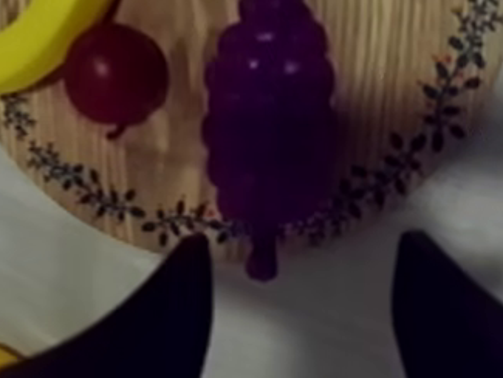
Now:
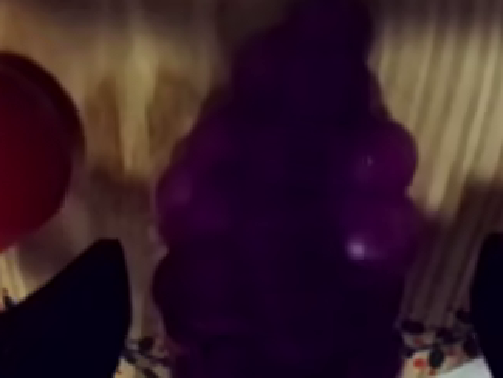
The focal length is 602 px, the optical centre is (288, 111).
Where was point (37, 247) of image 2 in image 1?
[136, 149]
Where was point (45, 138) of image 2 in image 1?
[149, 55]
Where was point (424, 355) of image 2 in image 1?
[373, 195]
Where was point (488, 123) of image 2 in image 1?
[378, 33]
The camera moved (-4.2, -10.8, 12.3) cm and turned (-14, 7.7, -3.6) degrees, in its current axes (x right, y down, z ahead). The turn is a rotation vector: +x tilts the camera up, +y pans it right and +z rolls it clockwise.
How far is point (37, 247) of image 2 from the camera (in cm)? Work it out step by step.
Match in image 1: (136, 149)
Lens distortion: too large to triangulate
Depth by eye ≈ 18.2 cm
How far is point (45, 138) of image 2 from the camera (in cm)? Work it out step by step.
Match in image 1: (149, 55)
Lens distortion: too large to triangulate
Depth by eye ≈ 14.1 cm
